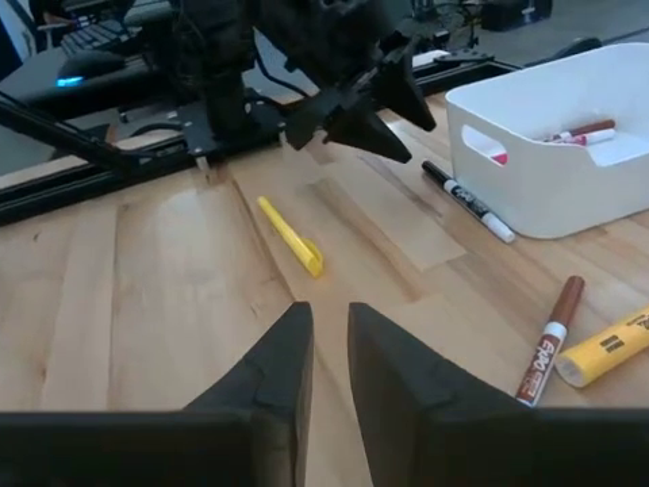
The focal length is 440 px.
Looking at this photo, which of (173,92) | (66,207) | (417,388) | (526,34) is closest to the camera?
(417,388)

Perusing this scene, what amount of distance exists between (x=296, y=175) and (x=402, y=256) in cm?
18.3

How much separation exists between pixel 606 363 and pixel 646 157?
6.26 inches

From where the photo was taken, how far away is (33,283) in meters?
0.386

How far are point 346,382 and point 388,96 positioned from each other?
285 millimetres

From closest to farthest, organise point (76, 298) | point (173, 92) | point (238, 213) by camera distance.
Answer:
1. point (76, 298)
2. point (238, 213)
3. point (173, 92)

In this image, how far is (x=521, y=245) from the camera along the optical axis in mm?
341

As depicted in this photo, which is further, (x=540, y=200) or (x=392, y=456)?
(x=540, y=200)

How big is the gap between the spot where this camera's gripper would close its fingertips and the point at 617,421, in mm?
75

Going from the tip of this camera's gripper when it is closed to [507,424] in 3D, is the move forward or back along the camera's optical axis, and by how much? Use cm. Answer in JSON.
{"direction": "back", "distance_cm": 6.5}

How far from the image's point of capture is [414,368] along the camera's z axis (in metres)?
0.073

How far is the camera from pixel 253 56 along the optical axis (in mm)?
504

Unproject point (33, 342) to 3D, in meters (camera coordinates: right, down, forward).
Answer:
(-0.226, 0.077, 0.322)

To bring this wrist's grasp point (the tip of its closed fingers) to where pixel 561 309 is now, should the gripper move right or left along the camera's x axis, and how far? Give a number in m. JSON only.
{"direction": "right", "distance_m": 0.140}

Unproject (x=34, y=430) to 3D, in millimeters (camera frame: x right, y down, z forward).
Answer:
(-23, 15, 33)

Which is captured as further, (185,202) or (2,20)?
(2,20)

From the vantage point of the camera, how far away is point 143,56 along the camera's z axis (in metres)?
0.819

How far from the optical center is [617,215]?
13.45 inches

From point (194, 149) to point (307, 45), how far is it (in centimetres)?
21.5

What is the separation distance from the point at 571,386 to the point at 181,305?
0.262 metres

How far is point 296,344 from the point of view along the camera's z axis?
80 mm

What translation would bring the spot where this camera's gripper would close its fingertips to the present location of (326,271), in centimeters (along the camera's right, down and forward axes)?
(-0.1, 0.2, 23.6)

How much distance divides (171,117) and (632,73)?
1.884 ft

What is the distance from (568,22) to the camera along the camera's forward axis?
3755mm

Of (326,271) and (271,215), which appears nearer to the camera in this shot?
(326,271)

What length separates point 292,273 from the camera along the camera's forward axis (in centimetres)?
34.9

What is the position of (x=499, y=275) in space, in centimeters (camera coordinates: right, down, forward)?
(12.2, 2.2, 31.8)
